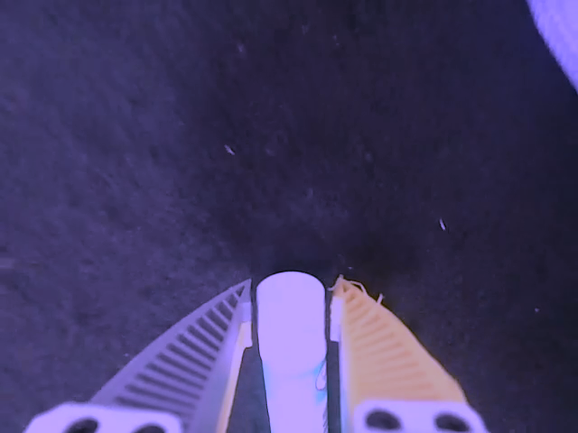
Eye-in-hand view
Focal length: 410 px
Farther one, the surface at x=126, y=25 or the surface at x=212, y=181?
The surface at x=212, y=181
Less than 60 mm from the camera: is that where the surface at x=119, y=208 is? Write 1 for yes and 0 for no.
0
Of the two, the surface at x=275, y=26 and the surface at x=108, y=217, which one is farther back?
The surface at x=108, y=217
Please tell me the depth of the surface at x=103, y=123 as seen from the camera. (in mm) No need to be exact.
144 mm
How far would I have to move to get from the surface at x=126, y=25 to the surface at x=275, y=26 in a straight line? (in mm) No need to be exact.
47 mm
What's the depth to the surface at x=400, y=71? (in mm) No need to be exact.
137 mm
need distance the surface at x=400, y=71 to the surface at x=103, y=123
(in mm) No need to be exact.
103 mm
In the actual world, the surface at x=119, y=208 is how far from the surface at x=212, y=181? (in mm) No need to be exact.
38 mm
